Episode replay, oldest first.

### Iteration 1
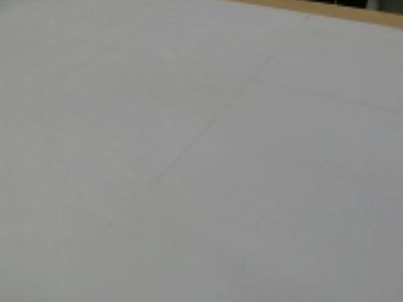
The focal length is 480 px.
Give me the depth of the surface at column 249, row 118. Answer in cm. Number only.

29.0

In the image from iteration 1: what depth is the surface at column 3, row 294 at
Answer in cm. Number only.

17.6

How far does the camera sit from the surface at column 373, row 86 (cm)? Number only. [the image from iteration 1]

32.4


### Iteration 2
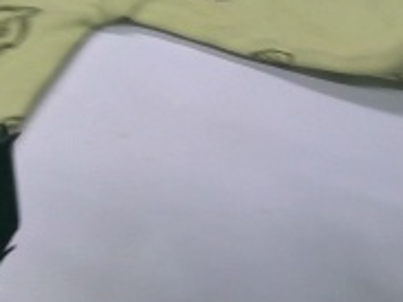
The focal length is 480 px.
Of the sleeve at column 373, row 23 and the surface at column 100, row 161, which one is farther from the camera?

sleeve at column 373, row 23

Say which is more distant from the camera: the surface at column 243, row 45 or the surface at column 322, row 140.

surface at column 243, row 45


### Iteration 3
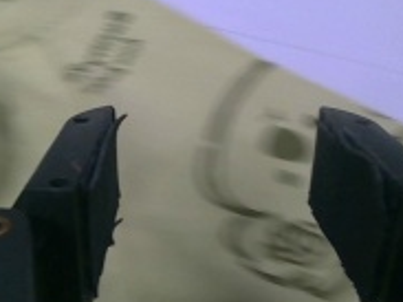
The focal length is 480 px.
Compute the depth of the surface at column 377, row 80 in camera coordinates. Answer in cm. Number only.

17.9


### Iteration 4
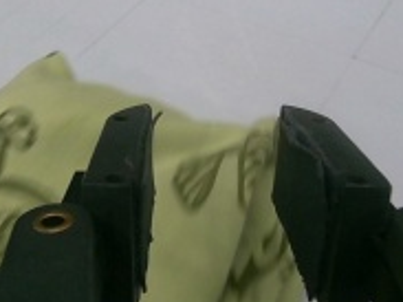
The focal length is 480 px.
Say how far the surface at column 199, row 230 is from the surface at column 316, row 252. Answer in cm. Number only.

7.5

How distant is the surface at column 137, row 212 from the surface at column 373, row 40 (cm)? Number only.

20.1


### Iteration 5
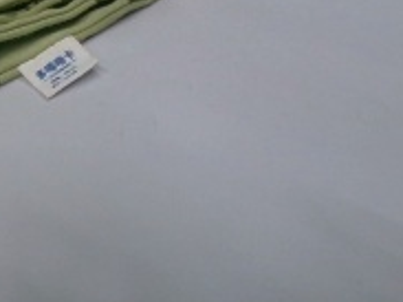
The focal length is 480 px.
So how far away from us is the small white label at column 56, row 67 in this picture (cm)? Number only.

18.5

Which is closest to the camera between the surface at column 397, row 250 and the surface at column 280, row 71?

surface at column 397, row 250

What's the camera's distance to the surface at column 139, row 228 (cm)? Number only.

14.4


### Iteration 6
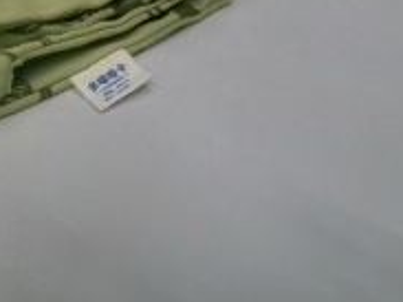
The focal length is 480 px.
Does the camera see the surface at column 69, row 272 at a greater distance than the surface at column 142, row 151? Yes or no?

no

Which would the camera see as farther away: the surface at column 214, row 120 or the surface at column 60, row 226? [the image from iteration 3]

surface at column 214, row 120

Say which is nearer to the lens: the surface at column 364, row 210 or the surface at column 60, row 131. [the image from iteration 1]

surface at column 364, row 210

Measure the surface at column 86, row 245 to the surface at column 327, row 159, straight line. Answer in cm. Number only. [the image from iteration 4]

4.1

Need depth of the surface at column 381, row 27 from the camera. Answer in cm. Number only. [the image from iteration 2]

20.4

